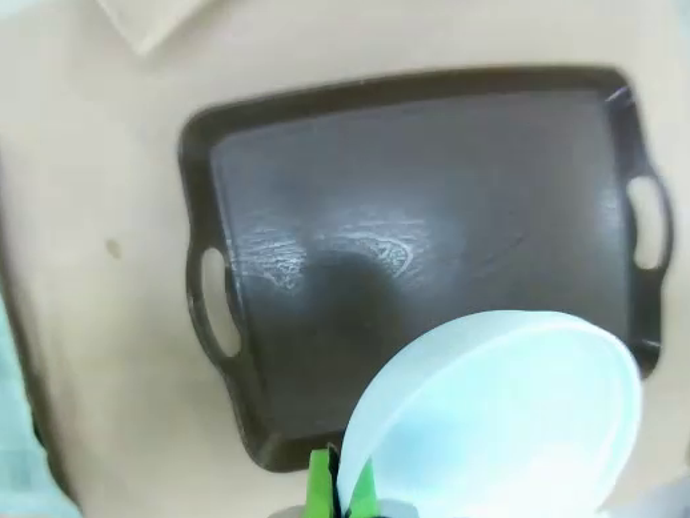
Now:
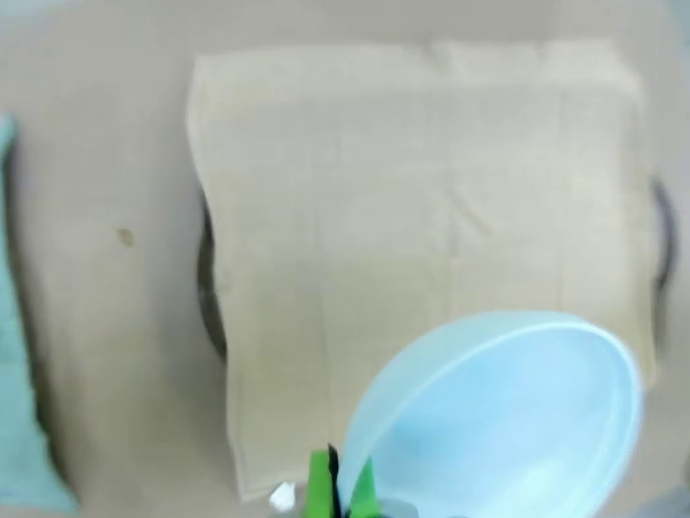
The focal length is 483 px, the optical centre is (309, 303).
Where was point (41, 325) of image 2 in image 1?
[34, 340]
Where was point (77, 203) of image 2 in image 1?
[62, 215]
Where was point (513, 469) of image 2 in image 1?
[509, 490]
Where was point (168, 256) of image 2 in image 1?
[157, 264]
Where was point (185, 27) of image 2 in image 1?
[163, 27]
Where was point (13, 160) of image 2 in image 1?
out of view
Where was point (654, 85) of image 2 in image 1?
[650, 69]
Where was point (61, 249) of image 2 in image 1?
[49, 263]
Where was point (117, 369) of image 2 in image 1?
[113, 380]
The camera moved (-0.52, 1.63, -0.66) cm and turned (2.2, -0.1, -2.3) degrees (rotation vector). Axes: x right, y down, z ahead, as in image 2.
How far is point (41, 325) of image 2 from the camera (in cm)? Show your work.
In image 1: (34, 340)
Lens distortion: too large to triangulate
Depth by eye ≈ 35.6 cm
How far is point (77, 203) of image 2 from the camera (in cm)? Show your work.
In image 1: (62, 215)
Lens distortion: too large to triangulate
Depth by eye ≈ 34.9 cm
